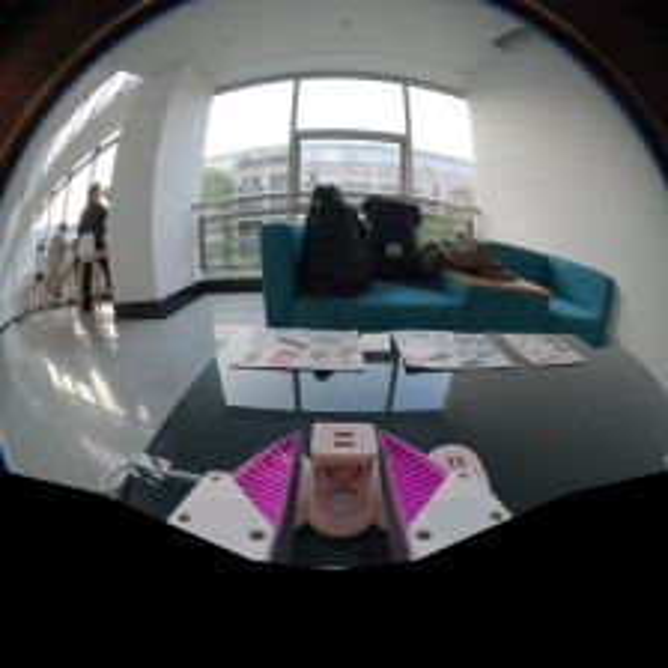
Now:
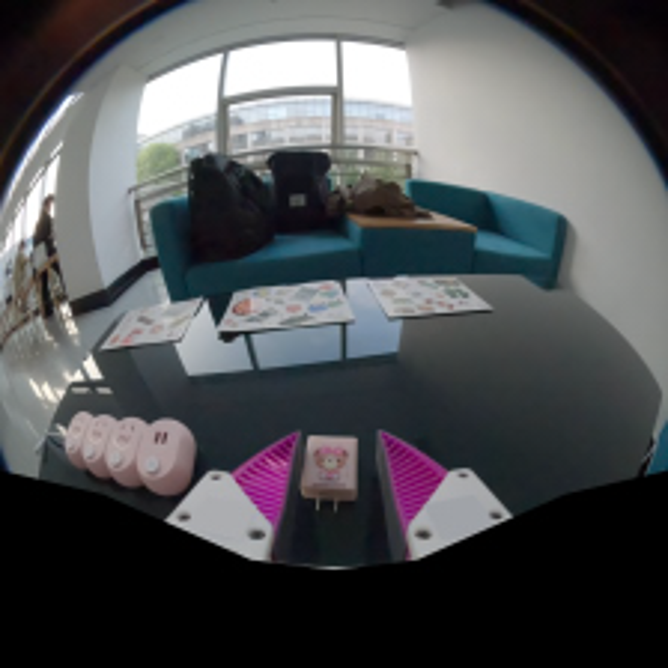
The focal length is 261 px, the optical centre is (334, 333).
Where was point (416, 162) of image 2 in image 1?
[477, 220]
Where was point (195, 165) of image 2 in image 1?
[321, 193]
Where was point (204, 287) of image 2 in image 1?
[308, 320]
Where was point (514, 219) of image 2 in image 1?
[570, 281]
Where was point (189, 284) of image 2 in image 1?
[294, 314]
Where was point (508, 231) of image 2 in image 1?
[565, 293]
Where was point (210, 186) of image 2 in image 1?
[334, 218]
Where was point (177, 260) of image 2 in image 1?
[287, 288]
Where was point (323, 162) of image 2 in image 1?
[415, 215]
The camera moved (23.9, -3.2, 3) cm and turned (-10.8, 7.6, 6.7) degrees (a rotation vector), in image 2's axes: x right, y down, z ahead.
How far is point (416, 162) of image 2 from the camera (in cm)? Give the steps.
Match in image 1: (477, 220)
Lens distortion: too large to triangulate
Depth ≈ 234.2 cm
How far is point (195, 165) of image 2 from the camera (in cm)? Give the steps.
Match in image 1: (321, 193)
Lens distortion: too large to triangulate
Depth ≈ 58.4 cm
